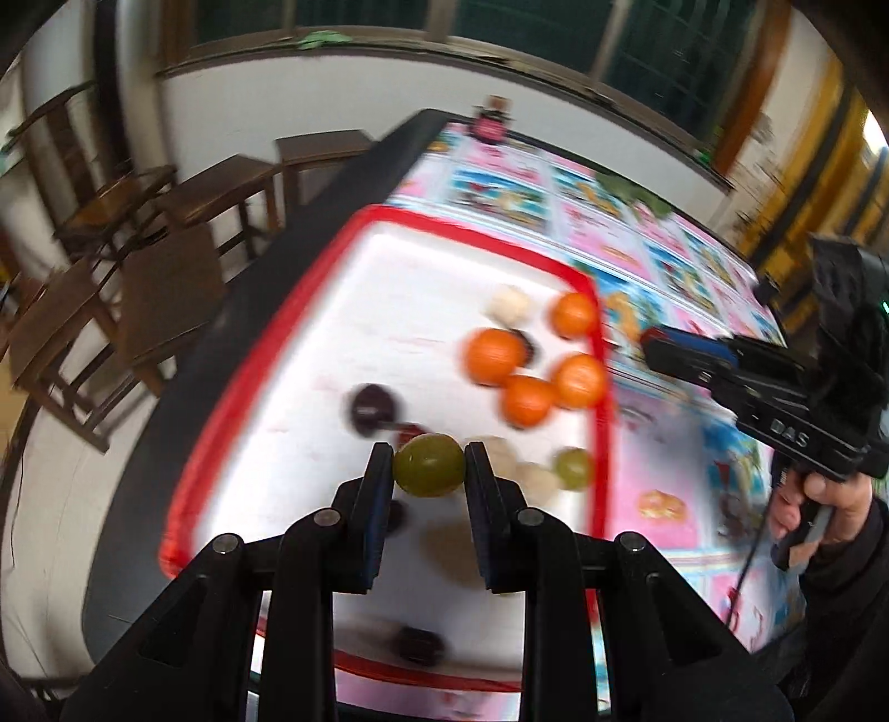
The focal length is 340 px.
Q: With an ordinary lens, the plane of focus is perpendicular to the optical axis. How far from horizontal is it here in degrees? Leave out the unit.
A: 37
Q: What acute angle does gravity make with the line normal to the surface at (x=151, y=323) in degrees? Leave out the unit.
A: 2
